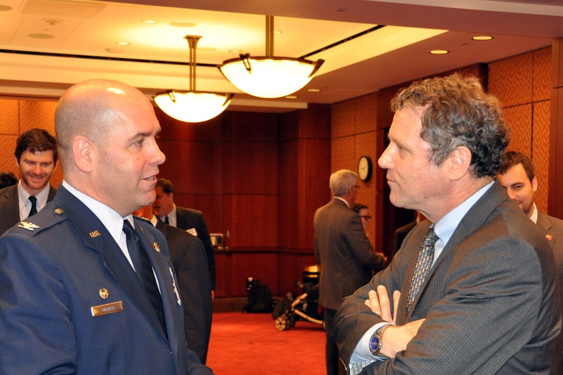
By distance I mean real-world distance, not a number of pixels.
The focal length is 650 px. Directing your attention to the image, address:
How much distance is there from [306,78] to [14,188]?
2.58 meters

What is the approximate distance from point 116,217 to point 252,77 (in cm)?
378

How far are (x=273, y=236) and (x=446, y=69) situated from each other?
4888 millimetres

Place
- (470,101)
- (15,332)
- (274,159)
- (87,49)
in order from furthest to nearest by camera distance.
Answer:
(274,159) → (87,49) → (470,101) → (15,332)

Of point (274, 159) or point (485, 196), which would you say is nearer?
point (485, 196)

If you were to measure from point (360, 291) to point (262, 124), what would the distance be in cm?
933

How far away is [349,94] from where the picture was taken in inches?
384

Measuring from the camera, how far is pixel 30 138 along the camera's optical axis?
165 inches

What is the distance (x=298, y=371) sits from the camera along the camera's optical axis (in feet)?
22.7

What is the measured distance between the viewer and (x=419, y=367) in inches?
64.8

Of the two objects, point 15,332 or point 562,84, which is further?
point 562,84

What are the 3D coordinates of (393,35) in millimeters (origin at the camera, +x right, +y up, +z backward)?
(1133, 1545, -6629)

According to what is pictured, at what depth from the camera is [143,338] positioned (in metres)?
1.75

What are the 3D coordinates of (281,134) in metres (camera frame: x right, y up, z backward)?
(0.00, 0.94, -11.46)

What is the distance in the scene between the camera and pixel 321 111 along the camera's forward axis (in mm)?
10781

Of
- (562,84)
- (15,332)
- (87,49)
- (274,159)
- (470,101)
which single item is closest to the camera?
(15,332)

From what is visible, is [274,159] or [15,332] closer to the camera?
[15,332]

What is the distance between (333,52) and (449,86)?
20.1 ft

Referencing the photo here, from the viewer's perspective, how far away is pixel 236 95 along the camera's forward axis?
10000 millimetres

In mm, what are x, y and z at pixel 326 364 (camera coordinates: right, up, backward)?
(409, -1602, -5891)

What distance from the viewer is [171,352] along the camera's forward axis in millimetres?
1831

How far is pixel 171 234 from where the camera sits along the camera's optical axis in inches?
148

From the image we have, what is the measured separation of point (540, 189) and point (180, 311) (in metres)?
5.33
